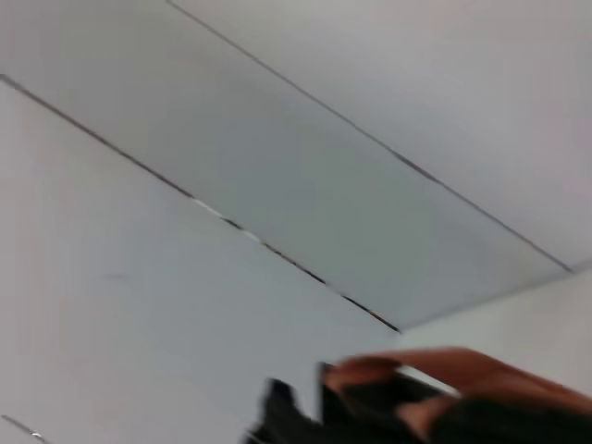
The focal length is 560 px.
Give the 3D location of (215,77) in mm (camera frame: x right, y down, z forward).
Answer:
(-92, -154, 593)

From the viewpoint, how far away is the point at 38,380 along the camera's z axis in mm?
757

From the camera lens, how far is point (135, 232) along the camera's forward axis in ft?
2.779

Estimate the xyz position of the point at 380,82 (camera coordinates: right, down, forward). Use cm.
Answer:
(6.7, -11.9, 47.7)

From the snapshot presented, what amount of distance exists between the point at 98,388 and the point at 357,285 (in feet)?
1.287

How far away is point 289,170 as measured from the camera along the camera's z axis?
0.674 metres

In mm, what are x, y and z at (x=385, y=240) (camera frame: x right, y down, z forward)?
(103, 21, 693)

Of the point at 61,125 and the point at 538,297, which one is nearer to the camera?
the point at 538,297

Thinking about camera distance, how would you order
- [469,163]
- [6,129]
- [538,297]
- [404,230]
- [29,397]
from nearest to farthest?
[469,163] < [538,297] < [404,230] < [29,397] < [6,129]

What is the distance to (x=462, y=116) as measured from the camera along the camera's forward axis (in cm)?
45.9

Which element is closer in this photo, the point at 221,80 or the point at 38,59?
the point at 221,80

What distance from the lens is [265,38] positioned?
505mm

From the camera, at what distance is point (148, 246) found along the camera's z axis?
846 millimetres

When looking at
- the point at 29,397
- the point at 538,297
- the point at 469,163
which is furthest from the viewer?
the point at 29,397

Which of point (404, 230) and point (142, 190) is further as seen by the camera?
point (142, 190)

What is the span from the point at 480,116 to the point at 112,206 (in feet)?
1.931

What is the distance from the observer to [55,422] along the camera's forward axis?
0.749 m

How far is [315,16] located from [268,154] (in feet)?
0.766

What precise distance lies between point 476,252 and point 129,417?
513mm

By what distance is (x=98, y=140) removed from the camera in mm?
867

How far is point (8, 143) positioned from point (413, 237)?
604mm

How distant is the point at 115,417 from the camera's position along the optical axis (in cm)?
76.9

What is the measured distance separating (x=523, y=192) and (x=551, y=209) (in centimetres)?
2.9
